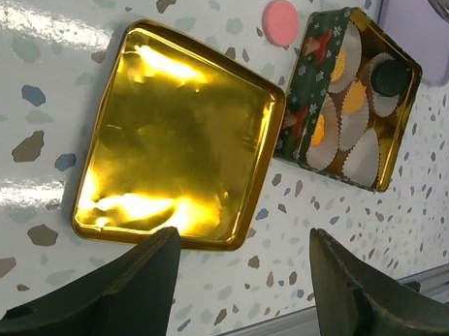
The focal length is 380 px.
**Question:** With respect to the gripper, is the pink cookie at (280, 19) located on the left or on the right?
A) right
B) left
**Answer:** A

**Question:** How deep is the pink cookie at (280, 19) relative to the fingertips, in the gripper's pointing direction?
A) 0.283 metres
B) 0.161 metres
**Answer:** A

